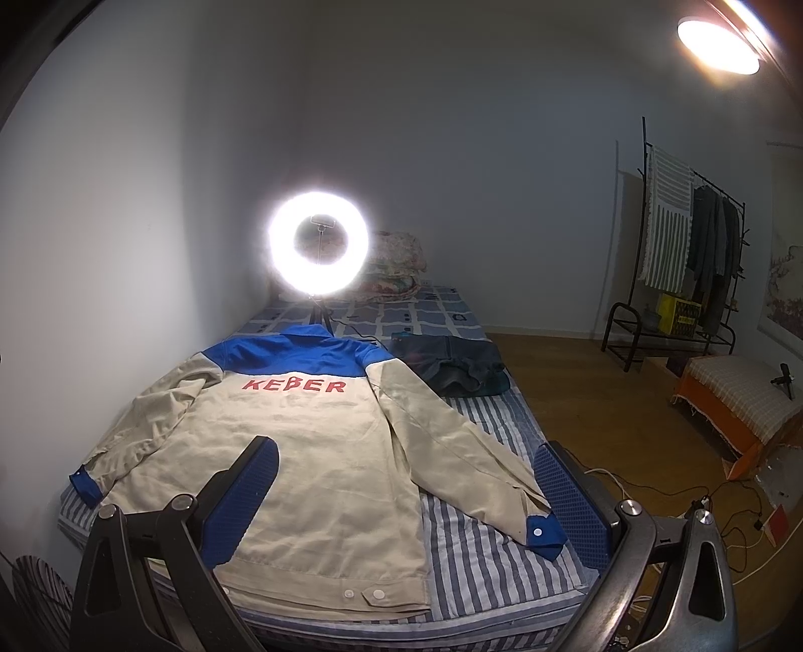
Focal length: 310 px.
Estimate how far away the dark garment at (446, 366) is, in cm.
84.5
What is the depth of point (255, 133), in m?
1.072
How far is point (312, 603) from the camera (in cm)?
28.5
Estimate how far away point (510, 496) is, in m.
0.459
